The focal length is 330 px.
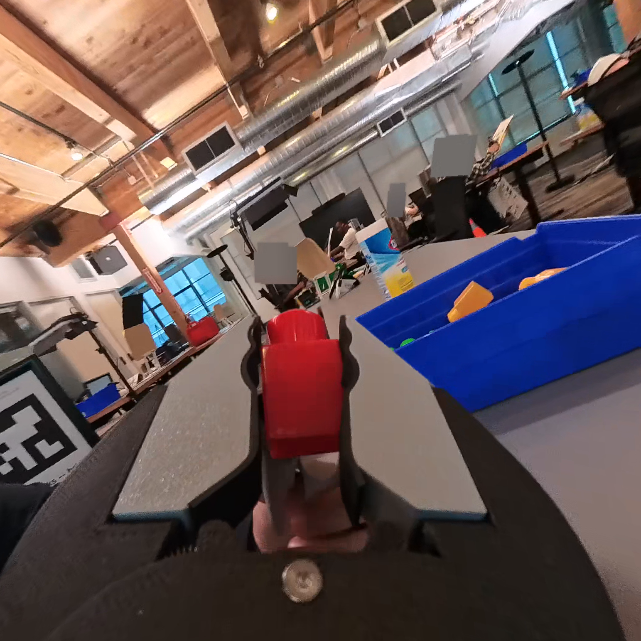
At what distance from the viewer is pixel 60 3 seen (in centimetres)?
255.5

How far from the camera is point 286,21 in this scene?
4108mm

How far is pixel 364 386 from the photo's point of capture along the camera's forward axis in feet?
0.30

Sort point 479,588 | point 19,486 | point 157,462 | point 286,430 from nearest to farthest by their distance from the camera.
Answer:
1. point 479,588
2. point 157,462
3. point 286,430
4. point 19,486

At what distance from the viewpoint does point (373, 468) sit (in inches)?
2.70

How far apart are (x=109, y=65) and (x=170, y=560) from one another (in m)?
4.41

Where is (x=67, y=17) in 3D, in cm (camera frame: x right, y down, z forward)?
(-193.3, -226.4, 267.2)

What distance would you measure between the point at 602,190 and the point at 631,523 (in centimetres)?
511.3

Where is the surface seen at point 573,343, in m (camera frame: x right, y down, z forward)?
(0.228, 0.025, 0.317)

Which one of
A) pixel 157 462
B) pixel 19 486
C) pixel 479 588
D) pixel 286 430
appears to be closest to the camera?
pixel 479 588

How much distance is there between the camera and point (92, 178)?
4.05 m

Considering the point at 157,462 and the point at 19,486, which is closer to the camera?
the point at 157,462

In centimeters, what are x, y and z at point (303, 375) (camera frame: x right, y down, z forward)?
(-0.7, 2.1, 12.0)

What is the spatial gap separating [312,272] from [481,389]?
1699 mm

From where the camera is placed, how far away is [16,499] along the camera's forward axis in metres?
0.32

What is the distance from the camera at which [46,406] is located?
0.67 m

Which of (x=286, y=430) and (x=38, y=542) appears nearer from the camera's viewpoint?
(x=38, y=542)

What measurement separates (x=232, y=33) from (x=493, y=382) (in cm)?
468.4

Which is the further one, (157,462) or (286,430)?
(286,430)

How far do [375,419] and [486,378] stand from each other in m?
0.29

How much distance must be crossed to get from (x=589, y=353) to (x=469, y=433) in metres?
0.32

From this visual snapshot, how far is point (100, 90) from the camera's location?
3.35m

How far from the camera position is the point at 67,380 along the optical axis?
3743mm
